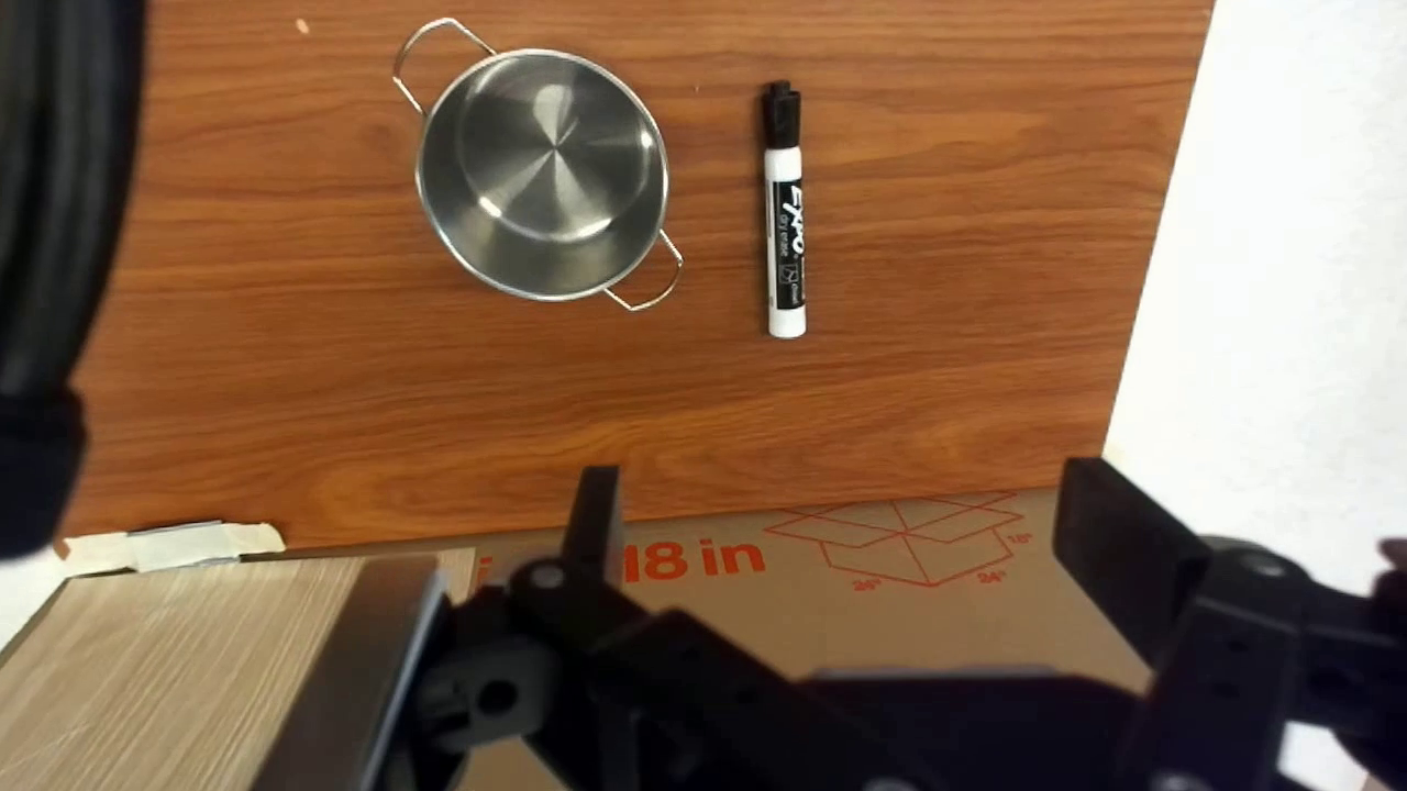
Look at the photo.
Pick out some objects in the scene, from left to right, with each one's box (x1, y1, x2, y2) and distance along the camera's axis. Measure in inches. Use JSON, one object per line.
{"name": "light wooden board", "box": [0, 558, 364, 791], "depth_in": 15.0}
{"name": "silver metal pot", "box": [392, 18, 684, 312], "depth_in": 14.9}
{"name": "brown cardboard box", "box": [461, 491, 1146, 791], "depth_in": 16.8}
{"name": "black and white marker", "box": [762, 81, 807, 338], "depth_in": 14.2}

